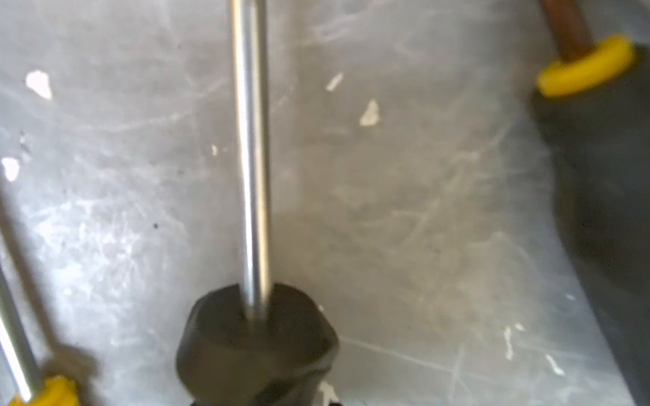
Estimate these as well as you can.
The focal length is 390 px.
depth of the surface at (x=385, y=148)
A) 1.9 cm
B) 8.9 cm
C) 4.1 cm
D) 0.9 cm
B) 8.9 cm
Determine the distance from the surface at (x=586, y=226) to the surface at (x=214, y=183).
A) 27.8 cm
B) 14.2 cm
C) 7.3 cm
C) 7.3 cm
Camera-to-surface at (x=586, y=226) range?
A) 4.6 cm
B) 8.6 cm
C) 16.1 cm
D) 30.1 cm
B) 8.6 cm
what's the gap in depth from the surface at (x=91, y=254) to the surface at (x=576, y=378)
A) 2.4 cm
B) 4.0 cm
B) 4.0 cm
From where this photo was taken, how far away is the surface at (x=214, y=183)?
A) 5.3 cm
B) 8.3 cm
B) 8.3 cm
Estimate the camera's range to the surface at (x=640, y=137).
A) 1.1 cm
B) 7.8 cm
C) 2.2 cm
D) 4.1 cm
B) 7.8 cm
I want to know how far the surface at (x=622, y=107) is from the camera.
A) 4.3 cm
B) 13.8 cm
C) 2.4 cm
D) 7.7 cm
D) 7.7 cm
